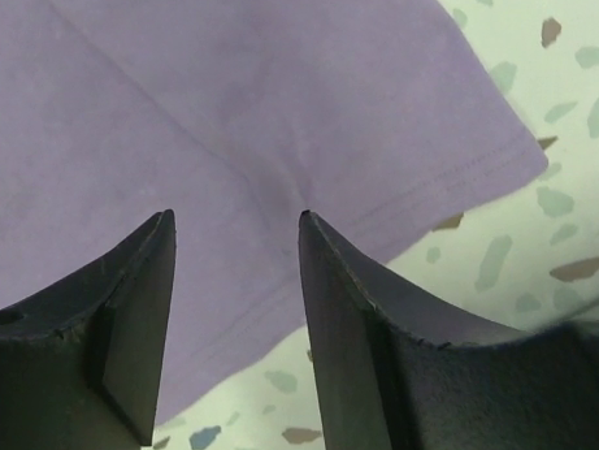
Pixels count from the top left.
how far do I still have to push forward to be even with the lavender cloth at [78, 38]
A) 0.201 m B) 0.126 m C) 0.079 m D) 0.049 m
C)
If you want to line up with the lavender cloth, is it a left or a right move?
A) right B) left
B)
